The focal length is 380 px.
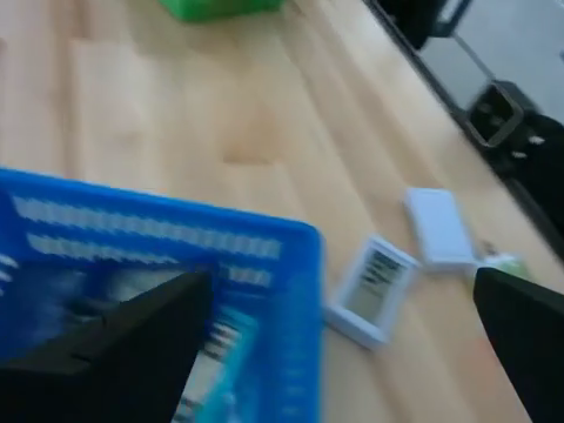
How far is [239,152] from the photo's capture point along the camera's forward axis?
27.4cm

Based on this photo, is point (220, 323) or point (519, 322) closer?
point (519, 322)

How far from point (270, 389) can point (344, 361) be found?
0.051 metres

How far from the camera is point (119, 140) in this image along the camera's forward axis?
258mm

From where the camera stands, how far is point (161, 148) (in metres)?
0.262

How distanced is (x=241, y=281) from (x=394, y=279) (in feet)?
0.298

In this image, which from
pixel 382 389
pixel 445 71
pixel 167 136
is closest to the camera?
pixel 382 389

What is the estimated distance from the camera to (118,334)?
69 mm

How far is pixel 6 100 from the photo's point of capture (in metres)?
0.260

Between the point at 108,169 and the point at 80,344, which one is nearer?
the point at 80,344

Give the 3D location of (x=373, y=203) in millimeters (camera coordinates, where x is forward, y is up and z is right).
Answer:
(270, 6, 66)

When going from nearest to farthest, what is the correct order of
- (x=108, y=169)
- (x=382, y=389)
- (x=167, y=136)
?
(x=382, y=389), (x=108, y=169), (x=167, y=136)

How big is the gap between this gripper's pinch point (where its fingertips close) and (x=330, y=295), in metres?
0.119

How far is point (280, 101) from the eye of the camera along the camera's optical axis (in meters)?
0.315

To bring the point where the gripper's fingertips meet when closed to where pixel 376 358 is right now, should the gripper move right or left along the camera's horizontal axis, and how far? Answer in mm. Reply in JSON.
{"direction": "right", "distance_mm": 34}

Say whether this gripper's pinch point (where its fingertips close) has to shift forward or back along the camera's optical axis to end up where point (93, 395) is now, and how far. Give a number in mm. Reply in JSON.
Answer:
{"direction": "back", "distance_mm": 48}

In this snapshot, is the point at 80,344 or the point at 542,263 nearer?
the point at 80,344

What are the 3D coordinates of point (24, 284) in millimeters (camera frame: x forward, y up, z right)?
(183, -34, -118)

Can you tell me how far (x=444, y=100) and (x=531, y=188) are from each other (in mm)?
118

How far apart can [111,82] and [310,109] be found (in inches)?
5.98

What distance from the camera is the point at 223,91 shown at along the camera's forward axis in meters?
0.307

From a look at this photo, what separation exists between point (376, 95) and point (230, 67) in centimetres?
13.3

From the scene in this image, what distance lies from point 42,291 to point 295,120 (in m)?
0.204

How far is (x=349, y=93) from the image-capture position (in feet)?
1.117

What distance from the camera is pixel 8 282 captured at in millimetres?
182

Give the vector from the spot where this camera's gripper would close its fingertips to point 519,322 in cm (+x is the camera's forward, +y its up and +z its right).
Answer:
(-2.5, -0.6, 3.6)

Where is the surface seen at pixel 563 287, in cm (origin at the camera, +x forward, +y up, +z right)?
(26.0, -5.5, 20.6)
